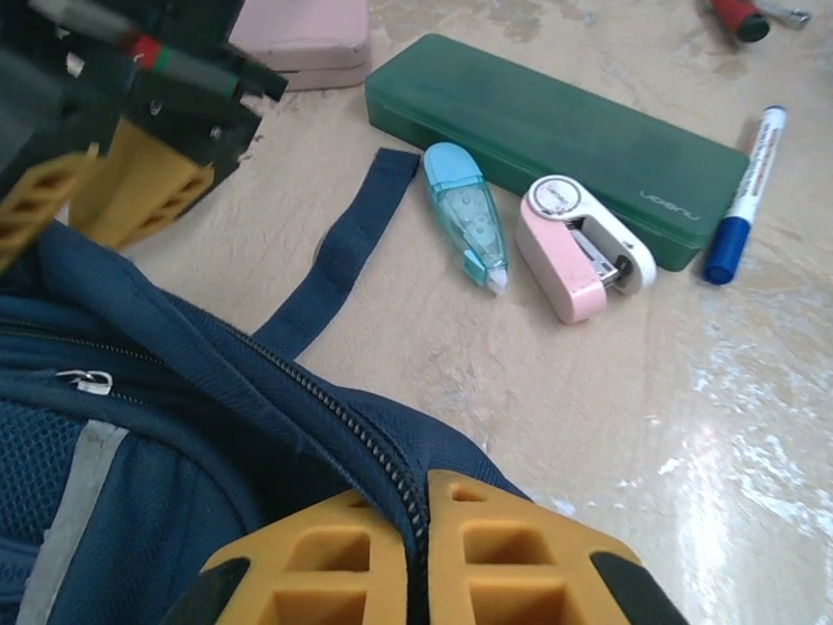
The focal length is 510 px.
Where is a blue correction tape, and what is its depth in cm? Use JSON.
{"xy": [465, 212], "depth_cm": 24.2}
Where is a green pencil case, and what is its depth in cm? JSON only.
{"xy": [560, 130], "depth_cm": 26.0}
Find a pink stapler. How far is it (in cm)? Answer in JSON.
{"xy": [579, 251], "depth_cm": 21.7}
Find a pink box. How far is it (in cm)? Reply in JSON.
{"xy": [306, 39], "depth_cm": 30.4}
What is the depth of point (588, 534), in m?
0.067
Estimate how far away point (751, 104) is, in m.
0.309
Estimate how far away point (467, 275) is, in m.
0.239
